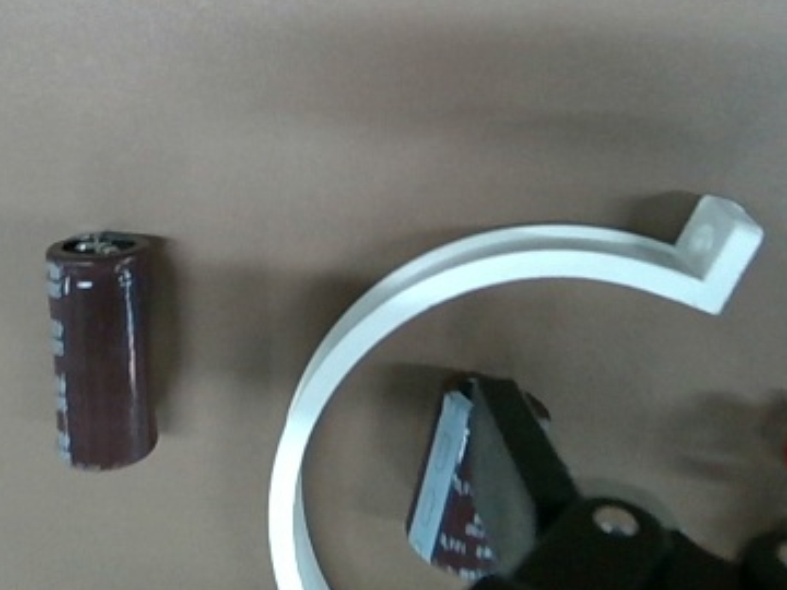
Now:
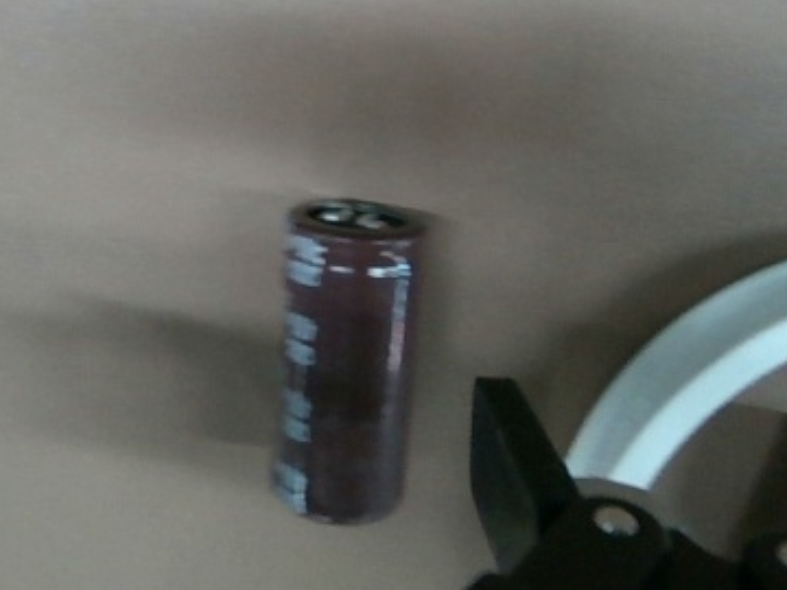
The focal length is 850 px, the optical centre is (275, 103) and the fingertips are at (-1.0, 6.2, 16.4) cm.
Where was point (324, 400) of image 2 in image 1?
[74, 380]
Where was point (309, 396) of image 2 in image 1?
[64, 378]
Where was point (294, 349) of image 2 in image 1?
[53, 344]
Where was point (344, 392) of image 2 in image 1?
[88, 372]
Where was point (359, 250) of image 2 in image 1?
[95, 269]
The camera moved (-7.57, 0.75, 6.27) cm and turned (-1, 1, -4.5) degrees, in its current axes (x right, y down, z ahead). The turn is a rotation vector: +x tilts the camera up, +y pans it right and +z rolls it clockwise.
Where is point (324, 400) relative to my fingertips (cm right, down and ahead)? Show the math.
Same point in image 1: (74, 380)
Lens distortion: small
With the camera's turn undone = (74, 380) rotated by (1, -1, 4.5) degrees = (39, 348)
Disparity in x = 39 - 324 = -285 px
Pixels from centre = 39 - 275 = -236 px
Depth = (focal length × move right - pixels from centre × move ahead) / disparity = (850 × (-7.57) - (-236) × 6.27) / (-285) = (-6434.5 - (-1479.72)) / (-285) = -4954.78 / (-285) = 17.4 cm
Right of the camera = (x - centre x) × depth / focal length = (324 - 275) × 17.4 / 850 = 1.0 cm
Down from the camera = (y - centre y) × depth / focal length = (400 - 103) × 17.4 / 850 = 6.1 cm
Offset = (right, down, depth) - fingertips = (1.0, 6.1, 17.4) - (-1.0, 6.2, 16.4) = (2.0, -0.1, 1.0) cm
Between the fingers? maybe
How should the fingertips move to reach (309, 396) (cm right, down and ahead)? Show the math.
Same point in image 1: (64, 378)
Lens distortion: small
With the camera's turn undone = (64, 378) rotated by (1, -1, 4.5) degrees = (29, 345)
Disparity in x = 29 - 309 = -280 px
Pixels from centre = 29 - 275 = -246 px
Depth = (focal length × move right - pixels from centre × move ahead) / disparity = (850 × (-7.57) - (-246) × 6.27) / (-280) = (-6434.5 - (-1542.42)) / (-280) = -4892.08 / (-280) = 17.5 cm
Right of the camera = (x - centre x) × depth / focal length = (309 - 275) × 17.5 / 850 = 0.7 cm
Down from the camera = (y - centre y) × depth / focal length = (396 - 103) × 17.5 / 850 = 6.0 cm
Offset = (right, down, depth) - fingertips = (0.7, 6.0, 17.5) - (-1.0, 6.2, 16.4) = (1.7, -0.2, 1.1) cm
Between the fingers? maybe
